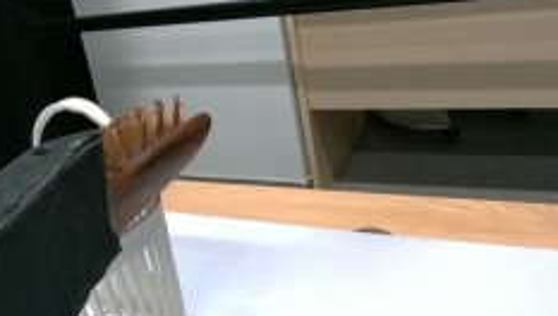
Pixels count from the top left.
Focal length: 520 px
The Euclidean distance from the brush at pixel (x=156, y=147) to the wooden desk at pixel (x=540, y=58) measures one thousand two hundred sixty-five millimetres.
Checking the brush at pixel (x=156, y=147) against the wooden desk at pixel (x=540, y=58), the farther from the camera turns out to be the wooden desk.
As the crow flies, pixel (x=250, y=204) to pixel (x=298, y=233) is one hundred eleven millimetres.
